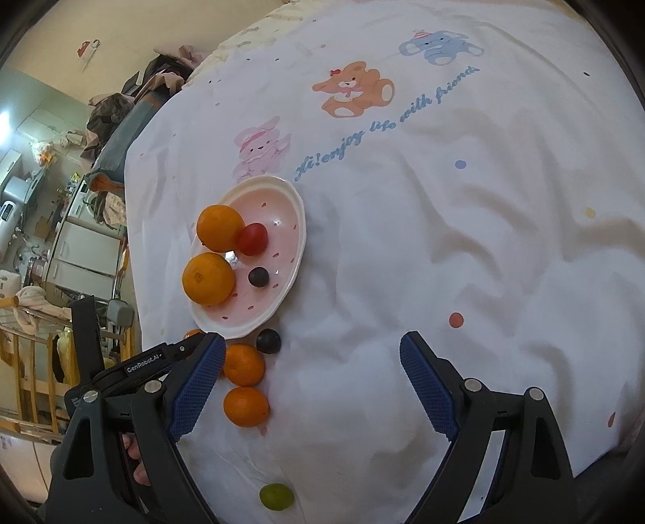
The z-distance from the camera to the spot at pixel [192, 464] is 0.223 meters.
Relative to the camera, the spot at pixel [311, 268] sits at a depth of 0.236 meters.
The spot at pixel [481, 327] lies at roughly 0.138 meters from the camera.
